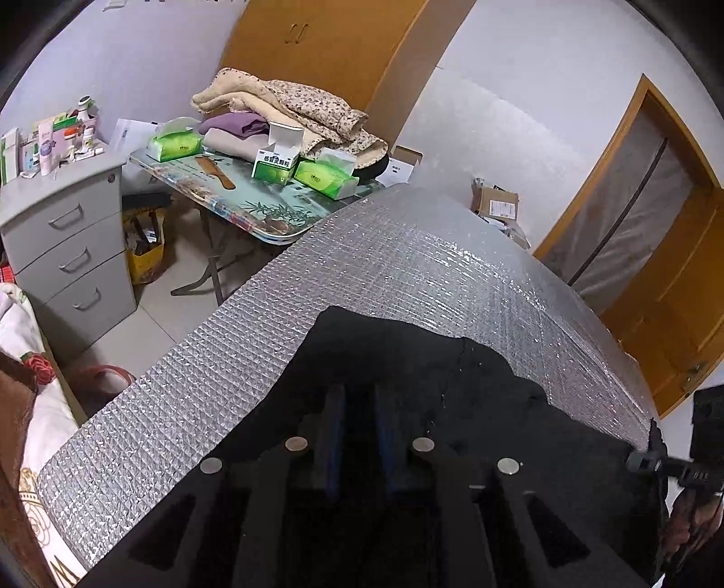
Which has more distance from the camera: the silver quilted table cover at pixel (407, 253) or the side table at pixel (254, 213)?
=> side table
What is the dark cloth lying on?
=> A shiny silver quilted surface
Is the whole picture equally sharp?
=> No, the dark gripper parts at the bottom look blurred, while much of the room behind is fairly clear.
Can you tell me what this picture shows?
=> A black garment is spread on a silver quilted surface in a room with grey drawers, a folding table holding folded fabrics and green-and-white packs, and wooden cabinets and a door.
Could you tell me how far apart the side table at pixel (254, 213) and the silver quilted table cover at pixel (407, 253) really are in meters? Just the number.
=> 0.323
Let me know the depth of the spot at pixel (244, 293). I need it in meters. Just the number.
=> 0.157
